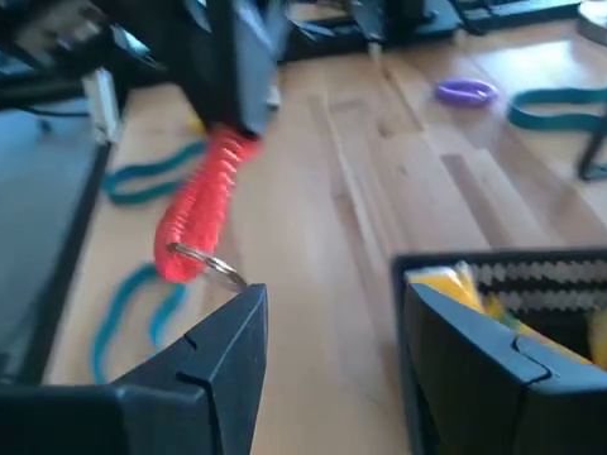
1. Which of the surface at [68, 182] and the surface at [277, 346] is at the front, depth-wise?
The surface at [277, 346].
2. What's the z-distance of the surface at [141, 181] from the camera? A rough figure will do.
~39 cm.
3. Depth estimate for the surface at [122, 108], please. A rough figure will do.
~49 cm.
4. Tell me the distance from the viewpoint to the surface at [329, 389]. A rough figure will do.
~24 cm.
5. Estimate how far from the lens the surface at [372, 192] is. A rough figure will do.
~35 cm.
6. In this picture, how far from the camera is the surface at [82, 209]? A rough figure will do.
~37 cm.
